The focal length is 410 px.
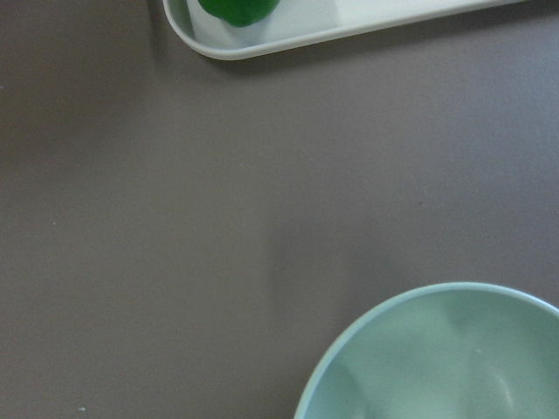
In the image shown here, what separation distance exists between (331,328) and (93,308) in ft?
0.389

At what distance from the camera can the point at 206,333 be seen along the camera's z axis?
20.0 cm

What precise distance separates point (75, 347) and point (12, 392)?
0.035 metres

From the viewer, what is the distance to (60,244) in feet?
0.673

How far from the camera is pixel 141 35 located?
22.4 centimetres

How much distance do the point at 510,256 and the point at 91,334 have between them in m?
0.216

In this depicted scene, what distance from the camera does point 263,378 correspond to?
0.198 meters

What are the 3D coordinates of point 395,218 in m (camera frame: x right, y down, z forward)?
(0.060, 0.004, 0.212)

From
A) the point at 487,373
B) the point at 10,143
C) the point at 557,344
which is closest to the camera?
the point at 557,344

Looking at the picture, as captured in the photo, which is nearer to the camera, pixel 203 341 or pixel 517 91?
pixel 203 341

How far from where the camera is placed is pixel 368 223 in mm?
211

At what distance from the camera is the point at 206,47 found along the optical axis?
215 millimetres

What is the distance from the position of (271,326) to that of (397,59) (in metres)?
0.160

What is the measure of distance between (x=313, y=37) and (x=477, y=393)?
0.197m

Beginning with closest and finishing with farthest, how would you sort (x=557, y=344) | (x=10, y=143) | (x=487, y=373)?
(x=557, y=344)
(x=487, y=373)
(x=10, y=143)

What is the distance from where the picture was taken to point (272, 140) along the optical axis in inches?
8.53

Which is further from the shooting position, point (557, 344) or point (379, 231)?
point (379, 231)

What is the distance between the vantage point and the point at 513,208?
0.215 metres

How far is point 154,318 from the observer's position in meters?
0.201

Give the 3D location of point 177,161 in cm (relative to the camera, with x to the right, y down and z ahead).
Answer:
(-5.4, -2.6, 21.3)

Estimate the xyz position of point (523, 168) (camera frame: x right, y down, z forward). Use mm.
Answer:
(131, -24, 218)

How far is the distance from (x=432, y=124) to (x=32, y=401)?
246mm

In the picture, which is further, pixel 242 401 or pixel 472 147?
pixel 472 147
